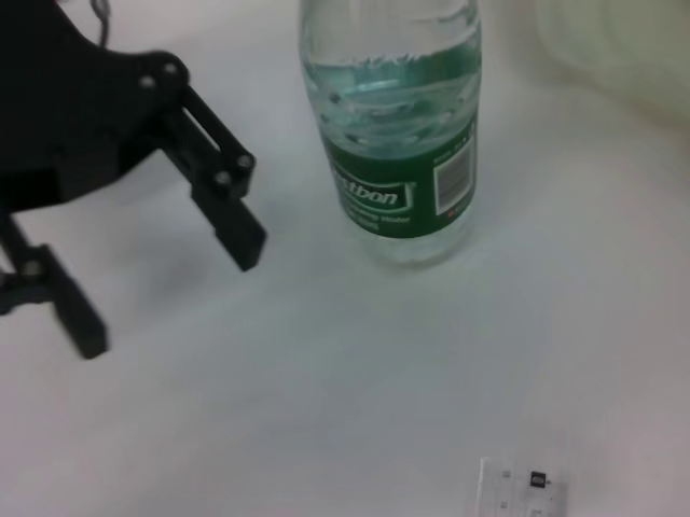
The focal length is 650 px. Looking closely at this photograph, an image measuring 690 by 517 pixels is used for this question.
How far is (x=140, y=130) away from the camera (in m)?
0.20

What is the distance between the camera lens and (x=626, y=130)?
0.31 meters

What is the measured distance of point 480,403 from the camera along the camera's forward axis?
10.05 inches

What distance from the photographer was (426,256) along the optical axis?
27.9 centimetres

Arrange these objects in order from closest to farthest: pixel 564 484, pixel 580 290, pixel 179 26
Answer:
pixel 564 484 < pixel 580 290 < pixel 179 26

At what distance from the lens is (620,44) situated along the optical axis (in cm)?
33.1

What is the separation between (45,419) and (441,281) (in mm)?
178

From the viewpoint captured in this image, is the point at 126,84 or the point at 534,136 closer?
the point at 126,84

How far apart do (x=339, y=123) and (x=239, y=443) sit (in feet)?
0.44

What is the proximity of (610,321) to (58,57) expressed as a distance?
21.9 centimetres

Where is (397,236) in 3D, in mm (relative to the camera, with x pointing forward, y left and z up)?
(262, -18, 10)

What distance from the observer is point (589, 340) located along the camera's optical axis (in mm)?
262

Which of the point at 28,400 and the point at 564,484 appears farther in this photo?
the point at 28,400

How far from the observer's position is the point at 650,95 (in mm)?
316

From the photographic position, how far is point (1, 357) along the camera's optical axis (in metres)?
0.30

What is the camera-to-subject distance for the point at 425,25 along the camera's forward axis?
0.19 metres

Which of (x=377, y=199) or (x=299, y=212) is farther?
(x=299, y=212)

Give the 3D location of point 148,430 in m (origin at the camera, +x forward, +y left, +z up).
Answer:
(0.269, 0.084, -0.070)

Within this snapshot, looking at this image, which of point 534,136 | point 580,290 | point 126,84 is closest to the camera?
point 126,84

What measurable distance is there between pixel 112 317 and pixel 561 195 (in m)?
0.21

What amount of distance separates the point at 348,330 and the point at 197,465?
0.265 ft

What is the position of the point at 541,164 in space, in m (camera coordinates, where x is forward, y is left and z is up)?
(0.309, -0.089, 0.045)

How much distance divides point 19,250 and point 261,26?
0.25 meters
